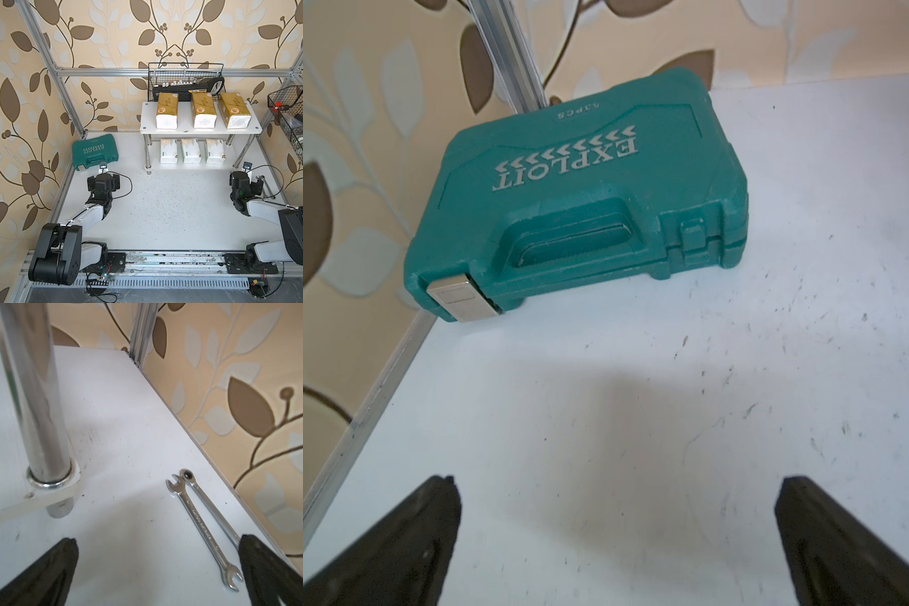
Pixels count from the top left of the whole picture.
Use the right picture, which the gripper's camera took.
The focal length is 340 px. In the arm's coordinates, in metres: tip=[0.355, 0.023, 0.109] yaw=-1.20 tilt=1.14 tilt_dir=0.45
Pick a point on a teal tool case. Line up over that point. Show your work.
Teal tool case: at (581, 209)
Going straight down, the gripper lands at: (653, 535)
Error right in the image ≈ -0.033 m
Error up in the image ≈ 0.177 m
Image right, in the arm's axes = (cos(yaw), sin(yaw)) = (cos(-1.20), sin(-1.20)) = (0.362, -0.932)
Image up, in the arm's axes = (-sin(yaw), cos(yaw)) = (0.932, 0.362)
Move = error right × image right + error up × image up = -0.033 × (0.362, -0.932) + 0.177 × (0.932, 0.362) = (0.153, 0.095) m
New position = tip + move = (0.355, 0.023) + (0.153, 0.095) = (0.508, 0.118) m
Length of the move = √(0.153² + 0.095²) = 0.180 m
Lined up before moving (within 0.02 m)? 0.180 ≥ 0.02, so no
